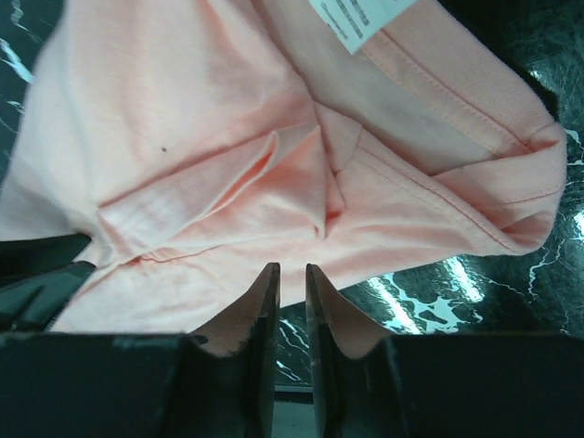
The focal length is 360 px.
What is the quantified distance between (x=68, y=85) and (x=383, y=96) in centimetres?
14.8

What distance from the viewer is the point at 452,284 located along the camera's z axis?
0.21 m

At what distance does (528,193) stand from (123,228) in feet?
0.76

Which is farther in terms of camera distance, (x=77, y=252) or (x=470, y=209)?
(x=77, y=252)

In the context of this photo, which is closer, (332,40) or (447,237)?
(332,40)

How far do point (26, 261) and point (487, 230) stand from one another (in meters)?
0.35

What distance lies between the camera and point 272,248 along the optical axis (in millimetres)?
238

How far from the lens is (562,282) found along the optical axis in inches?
6.96

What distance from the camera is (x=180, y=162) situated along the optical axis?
0.660ft

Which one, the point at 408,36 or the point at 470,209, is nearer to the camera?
the point at 408,36

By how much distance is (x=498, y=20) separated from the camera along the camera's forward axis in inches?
4.68

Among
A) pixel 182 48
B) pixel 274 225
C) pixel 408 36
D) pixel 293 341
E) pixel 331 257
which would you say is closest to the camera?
pixel 408 36

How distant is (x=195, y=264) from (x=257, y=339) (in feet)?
0.74

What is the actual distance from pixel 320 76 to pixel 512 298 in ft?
0.51

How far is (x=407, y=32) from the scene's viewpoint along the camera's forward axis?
0.13m

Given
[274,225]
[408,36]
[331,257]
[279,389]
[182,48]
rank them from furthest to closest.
1. [279,389]
2. [331,257]
3. [274,225]
4. [182,48]
5. [408,36]

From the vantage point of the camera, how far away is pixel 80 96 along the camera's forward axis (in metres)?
0.17

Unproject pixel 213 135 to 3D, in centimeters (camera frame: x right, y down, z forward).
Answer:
(-3.9, -4.1, 17.9)

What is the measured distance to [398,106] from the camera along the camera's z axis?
0.478ft

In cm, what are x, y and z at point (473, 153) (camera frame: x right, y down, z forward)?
(7.3, -2.6, 14.5)

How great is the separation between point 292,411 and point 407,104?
421 mm

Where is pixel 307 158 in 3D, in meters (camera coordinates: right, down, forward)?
(0.008, -0.029, 0.173)

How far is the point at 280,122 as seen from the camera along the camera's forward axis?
17.0 centimetres
